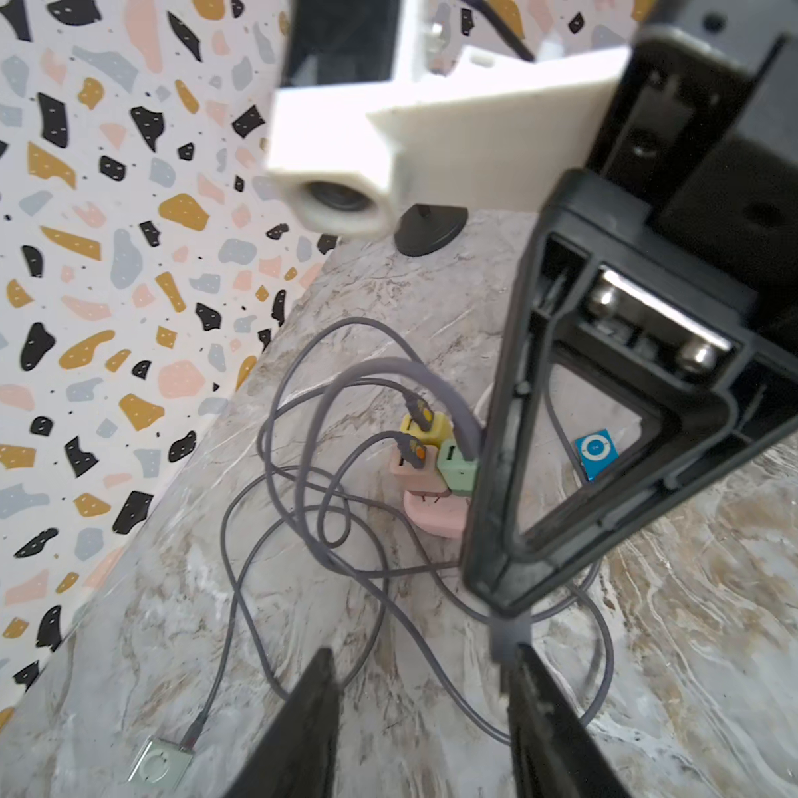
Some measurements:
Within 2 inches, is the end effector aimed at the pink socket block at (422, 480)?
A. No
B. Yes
A
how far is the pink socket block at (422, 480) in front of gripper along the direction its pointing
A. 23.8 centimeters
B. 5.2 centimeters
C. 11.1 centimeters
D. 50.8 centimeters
A
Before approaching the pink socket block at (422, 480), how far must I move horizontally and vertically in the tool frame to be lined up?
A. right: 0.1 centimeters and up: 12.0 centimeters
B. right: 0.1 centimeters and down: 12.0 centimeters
B
